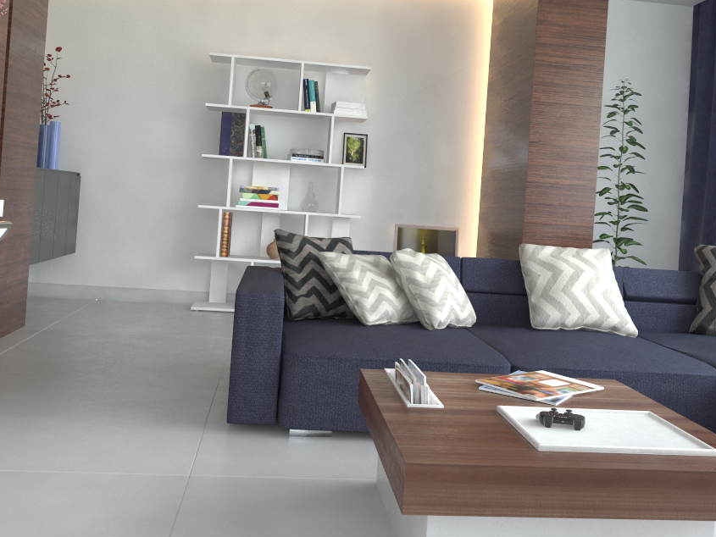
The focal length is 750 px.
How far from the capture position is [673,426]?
1.83m

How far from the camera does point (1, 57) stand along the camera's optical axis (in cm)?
258

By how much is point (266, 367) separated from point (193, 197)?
311 centimetres

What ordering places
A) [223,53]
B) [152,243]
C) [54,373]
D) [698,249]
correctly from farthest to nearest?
[152,243]
[223,53]
[698,249]
[54,373]

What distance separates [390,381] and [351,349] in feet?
1.97

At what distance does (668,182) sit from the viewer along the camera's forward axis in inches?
228

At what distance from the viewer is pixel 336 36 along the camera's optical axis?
5.53 metres

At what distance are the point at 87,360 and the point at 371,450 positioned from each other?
5.52ft

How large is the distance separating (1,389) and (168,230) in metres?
2.60

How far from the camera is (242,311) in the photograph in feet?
8.69

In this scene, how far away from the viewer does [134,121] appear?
5.43 meters

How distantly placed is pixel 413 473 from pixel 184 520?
0.77 m

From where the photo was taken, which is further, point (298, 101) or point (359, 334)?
point (298, 101)

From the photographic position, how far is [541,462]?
5.06 feet

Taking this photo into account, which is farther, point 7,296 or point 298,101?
point 298,101

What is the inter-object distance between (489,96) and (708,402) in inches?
127

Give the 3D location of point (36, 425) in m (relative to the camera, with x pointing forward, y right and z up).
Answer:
(2.63, -1.10, -0.53)

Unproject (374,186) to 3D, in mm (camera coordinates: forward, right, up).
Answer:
(5668, 123, 623)

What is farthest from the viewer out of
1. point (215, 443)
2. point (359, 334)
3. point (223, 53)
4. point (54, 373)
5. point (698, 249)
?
point (223, 53)

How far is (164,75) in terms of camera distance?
5.42m

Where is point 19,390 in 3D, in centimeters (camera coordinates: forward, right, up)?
(305, -135, -48)

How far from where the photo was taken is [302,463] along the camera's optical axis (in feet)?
7.99

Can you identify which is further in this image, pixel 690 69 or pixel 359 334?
pixel 690 69
